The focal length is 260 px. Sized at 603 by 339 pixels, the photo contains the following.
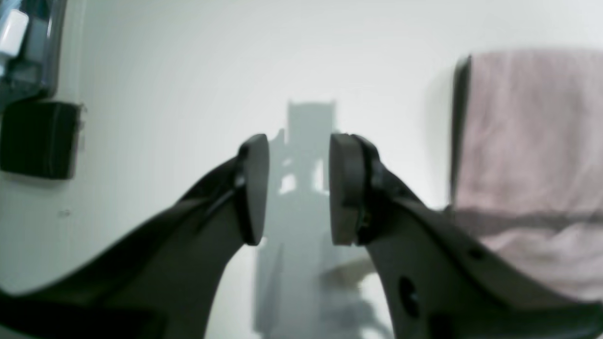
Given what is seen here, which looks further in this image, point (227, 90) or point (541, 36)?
point (227, 90)

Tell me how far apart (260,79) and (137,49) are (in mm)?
156

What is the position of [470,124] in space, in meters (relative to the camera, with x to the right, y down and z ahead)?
(0.101, -0.027, 0.154)

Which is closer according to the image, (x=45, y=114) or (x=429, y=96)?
(x=429, y=96)

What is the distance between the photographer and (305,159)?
193 mm

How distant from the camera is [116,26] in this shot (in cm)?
28.6

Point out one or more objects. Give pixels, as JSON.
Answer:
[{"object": "black box", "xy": [37, 139]}]

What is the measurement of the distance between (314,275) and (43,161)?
0.993ft

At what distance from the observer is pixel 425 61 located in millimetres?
166

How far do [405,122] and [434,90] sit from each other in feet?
0.084

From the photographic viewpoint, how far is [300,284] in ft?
0.617

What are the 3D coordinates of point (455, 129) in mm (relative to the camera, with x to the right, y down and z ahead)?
(94, -24, 157)

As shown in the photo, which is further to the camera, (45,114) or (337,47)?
(45,114)

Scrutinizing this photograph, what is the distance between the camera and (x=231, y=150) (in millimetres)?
218

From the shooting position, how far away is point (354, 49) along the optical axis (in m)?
0.184

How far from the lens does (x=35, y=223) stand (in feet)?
0.985

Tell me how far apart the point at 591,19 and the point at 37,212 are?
20.02 inches

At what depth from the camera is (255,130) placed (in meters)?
0.210
